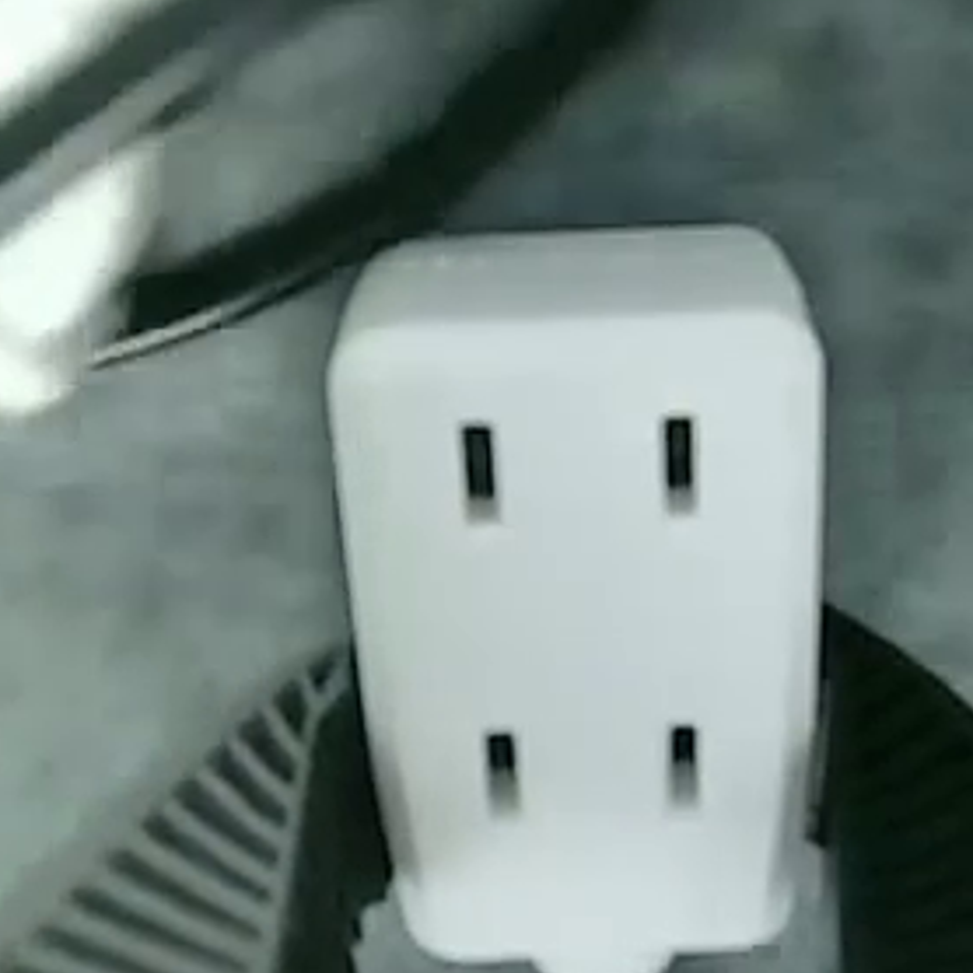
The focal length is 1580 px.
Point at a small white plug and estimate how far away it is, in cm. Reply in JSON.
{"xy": [579, 418], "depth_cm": 9.5}
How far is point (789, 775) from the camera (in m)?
0.108
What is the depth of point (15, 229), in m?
0.092
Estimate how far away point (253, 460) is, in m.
0.116
